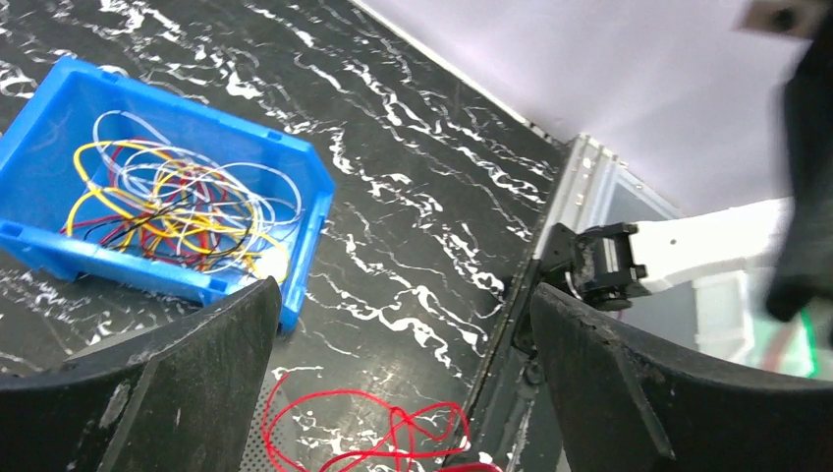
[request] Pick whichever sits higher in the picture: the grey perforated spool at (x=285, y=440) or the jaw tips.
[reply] The jaw tips.
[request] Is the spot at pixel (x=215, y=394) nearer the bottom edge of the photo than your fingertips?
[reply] Yes.
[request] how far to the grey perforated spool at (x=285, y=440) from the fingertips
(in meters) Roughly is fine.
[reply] 0.32 m.
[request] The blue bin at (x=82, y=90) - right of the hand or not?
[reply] No.
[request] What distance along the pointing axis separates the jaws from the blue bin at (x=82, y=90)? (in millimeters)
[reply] 233 mm.
